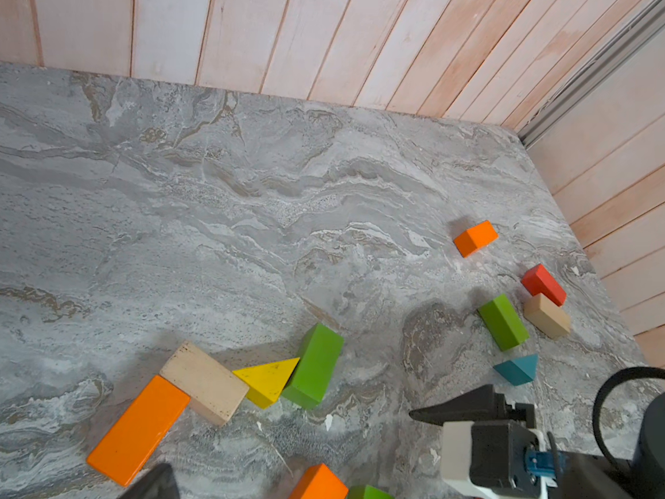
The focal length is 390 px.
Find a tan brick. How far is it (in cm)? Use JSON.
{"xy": [203, 382], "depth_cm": 27.9}
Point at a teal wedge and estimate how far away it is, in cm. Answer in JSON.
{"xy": [517, 369], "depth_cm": 45.2}
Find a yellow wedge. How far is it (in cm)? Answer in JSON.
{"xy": [267, 379], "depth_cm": 30.2}
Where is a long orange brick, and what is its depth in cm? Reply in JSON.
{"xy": [140, 431], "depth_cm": 24.8}
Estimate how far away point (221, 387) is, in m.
0.282
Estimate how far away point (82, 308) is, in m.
0.286
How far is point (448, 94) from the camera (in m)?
0.637
